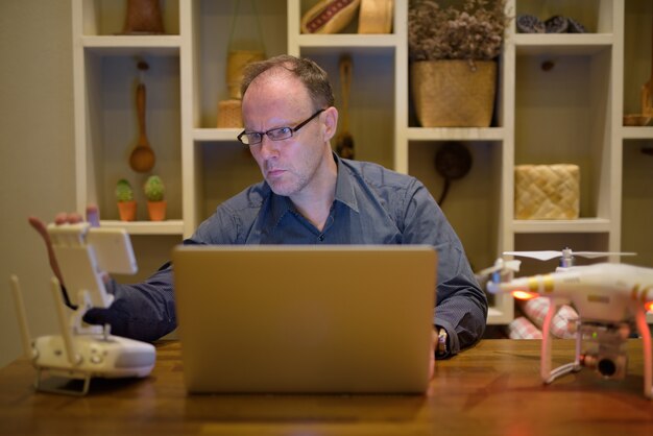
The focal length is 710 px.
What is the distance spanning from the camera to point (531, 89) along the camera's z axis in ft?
9.78

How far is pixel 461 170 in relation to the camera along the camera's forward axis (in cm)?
295

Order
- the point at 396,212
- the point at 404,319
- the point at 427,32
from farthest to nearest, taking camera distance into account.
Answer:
the point at 427,32, the point at 396,212, the point at 404,319

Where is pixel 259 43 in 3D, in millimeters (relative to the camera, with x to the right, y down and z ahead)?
(-280, -727, 2943)

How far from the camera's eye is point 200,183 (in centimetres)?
289

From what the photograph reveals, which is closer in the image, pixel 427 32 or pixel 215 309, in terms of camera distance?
pixel 215 309

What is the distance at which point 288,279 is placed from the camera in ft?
3.60

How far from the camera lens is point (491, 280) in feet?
4.03

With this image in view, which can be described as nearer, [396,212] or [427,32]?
[396,212]

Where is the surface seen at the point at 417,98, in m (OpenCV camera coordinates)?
(0.35, -0.46, 2.74)

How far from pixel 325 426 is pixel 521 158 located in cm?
219

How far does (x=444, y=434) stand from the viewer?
40.3 inches

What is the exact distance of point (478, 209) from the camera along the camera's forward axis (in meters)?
3.01

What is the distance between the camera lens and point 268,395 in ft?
3.90

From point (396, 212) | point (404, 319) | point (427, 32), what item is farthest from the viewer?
point (427, 32)

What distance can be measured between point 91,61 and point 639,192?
2.34 meters

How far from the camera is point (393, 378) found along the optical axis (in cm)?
117

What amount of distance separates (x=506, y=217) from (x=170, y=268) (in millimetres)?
1421

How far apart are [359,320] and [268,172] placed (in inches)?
35.1

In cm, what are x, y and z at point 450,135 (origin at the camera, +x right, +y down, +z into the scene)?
(47, -32, 269)

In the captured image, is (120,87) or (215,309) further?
(120,87)

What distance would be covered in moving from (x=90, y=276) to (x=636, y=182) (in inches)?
99.3

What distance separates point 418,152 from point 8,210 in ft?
5.75
